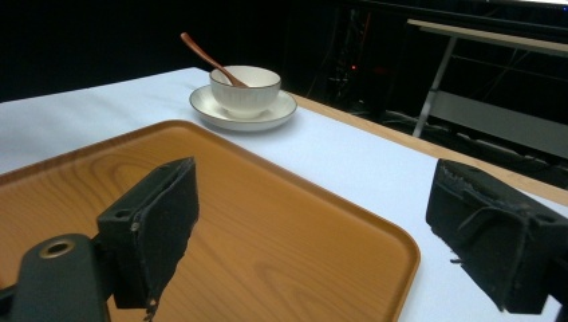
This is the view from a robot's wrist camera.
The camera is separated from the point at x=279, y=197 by 33 centimeters.
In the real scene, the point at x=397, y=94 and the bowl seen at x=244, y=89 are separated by 165 centimeters, point to point.
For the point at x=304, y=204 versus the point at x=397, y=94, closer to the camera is the point at x=304, y=204.
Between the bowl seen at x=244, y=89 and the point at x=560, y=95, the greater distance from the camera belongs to the point at x=560, y=95.
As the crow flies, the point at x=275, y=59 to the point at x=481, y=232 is 179 centimeters.
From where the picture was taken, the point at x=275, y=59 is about 174 centimeters away.
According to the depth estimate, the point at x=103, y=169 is 34 centimeters from the camera.
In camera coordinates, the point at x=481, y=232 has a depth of 7 centimeters.
